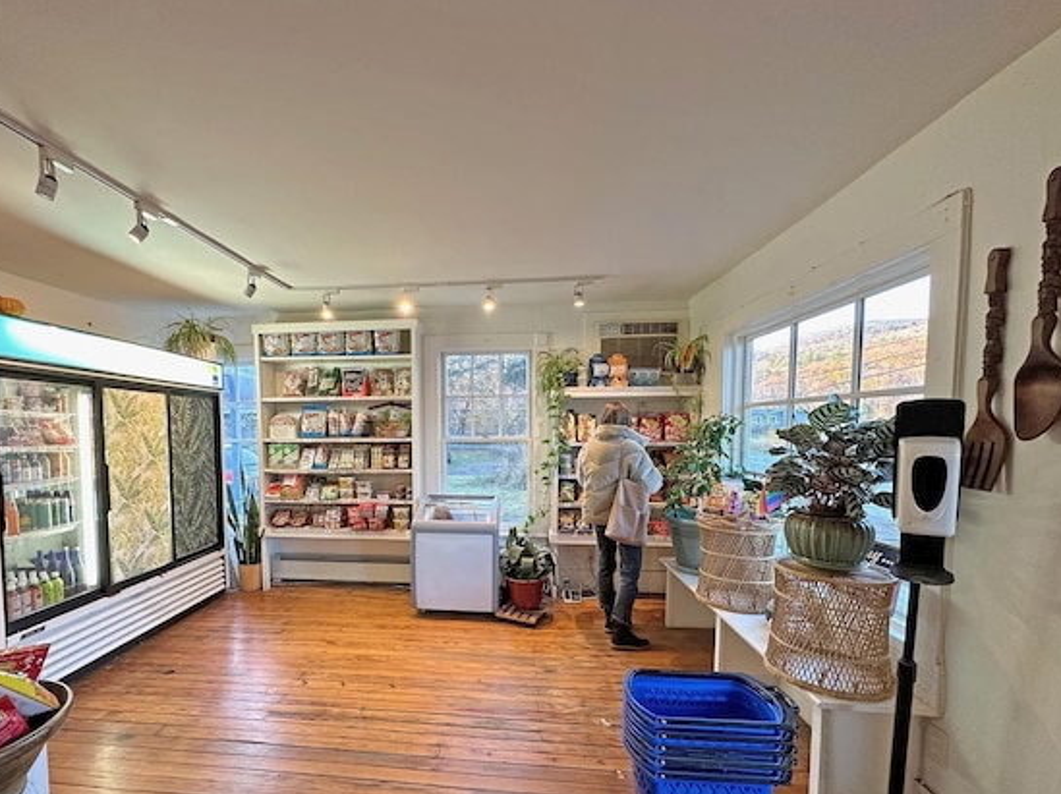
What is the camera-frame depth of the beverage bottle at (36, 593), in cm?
288.5
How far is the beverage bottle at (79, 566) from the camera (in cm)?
327.3
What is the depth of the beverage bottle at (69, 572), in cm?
319.9
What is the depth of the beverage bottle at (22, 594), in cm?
281.6
